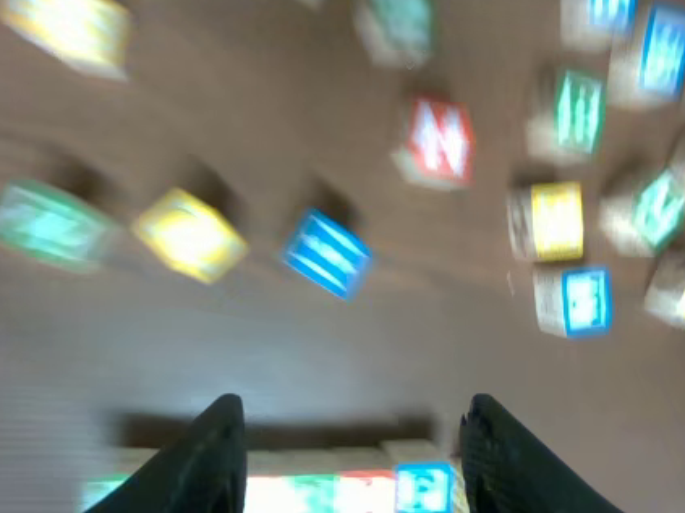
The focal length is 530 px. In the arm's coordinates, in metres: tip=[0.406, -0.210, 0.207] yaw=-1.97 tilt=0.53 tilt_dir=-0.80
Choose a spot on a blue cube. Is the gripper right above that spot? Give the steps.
Blue cube: at (326, 253)
Where the gripper would land: (265, 307)
Error right in the image ~ 0.029 m
Error up in the image ~ 0.031 m
Image right, in the arm's axes = (cos(yaw), sin(yaw)) = (cos(-1.97), sin(-1.97)) = (-0.389, -0.921)
Image up, in the arm's axes = (-sin(yaw), cos(yaw)) = (0.921, -0.389)
Move = error right * image right + error up * image up = 0.029 * (-0.389, -0.921) + 0.031 * (0.921, -0.389) = (0.017, -0.039) m
Goal = tip + move = (0.406, -0.210) + (0.017, -0.039) = (0.423, -0.249) m
Distance to move = sqrt(0.017**2 + (-0.039)**2) = 0.043 m
Lined up (within 0.02 m)? 0.043 >= 0.02, so no
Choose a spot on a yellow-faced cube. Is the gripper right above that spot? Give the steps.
Yellow-faced cube: at (182, 228)
Where the gripper would land: (265, 307)
Error right in the image ~ -0.043 m
Error up in the image ~ 0.043 m
Image right, in the arm's axes = (cos(yaw), sin(yaw)) = (cos(-1.97), sin(-1.97)) = (-0.389, -0.921)
Image up, in the arm's axes = (-sin(yaw), cos(yaw)) = (0.921, -0.389)
Move = error right * image right + error up * image up = -0.043 * (-0.389, -0.921) + 0.043 * (0.921, -0.389) = (0.056, 0.023) m
Goal = tip + move = (0.406, -0.210) + (0.056, 0.023) = (0.462, -0.187) m
Distance to move = sqrt(0.056**2 + 0.023**2) = 0.061 m
Lined up (within 0.02 m)? 0.061 >= 0.02, so no
